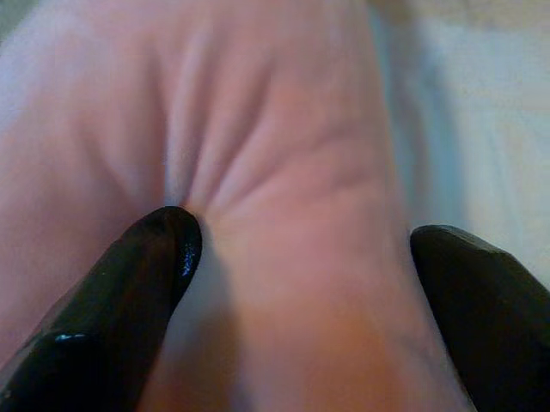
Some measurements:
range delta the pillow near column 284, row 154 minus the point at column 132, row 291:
26mm
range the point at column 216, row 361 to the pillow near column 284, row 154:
54mm
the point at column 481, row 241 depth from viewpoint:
82mm
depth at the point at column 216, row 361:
83mm
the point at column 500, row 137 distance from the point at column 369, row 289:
101mm
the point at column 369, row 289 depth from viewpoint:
78mm
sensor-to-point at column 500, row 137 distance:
137mm
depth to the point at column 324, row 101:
92mm
